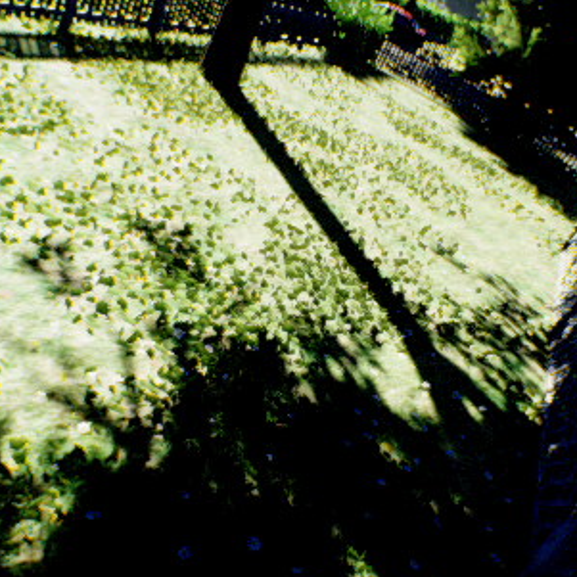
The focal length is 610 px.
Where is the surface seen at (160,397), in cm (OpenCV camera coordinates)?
(-93, 81, 456)

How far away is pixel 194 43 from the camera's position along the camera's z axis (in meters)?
14.4

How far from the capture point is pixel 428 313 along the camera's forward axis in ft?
25.5

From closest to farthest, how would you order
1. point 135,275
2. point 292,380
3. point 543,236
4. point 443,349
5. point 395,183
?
point 292,380 → point 135,275 → point 443,349 → point 395,183 → point 543,236

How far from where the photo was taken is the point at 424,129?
59.0 ft

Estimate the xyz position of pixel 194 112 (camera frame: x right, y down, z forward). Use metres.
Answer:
(-1.50, -2.88, 10.27)

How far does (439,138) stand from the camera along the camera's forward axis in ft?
56.5

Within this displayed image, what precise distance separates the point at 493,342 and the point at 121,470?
5447 millimetres

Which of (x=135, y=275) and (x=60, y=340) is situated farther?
(x=135, y=275)

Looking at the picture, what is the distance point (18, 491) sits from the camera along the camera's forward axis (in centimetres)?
355

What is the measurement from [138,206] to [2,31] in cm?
483

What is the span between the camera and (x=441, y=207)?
1198cm

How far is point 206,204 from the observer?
7657mm

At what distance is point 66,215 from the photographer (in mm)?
6169

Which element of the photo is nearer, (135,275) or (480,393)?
(135,275)

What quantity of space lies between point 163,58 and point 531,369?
9053mm

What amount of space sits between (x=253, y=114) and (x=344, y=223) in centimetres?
385

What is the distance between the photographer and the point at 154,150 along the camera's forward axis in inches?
328

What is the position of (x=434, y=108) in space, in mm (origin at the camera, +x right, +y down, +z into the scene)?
(5154, -6264, 21313)

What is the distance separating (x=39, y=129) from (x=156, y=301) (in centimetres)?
327

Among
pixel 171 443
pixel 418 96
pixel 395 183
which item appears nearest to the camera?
pixel 171 443

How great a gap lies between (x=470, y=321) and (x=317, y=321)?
9.06 feet

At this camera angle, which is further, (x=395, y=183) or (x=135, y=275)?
(x=395, y=183)
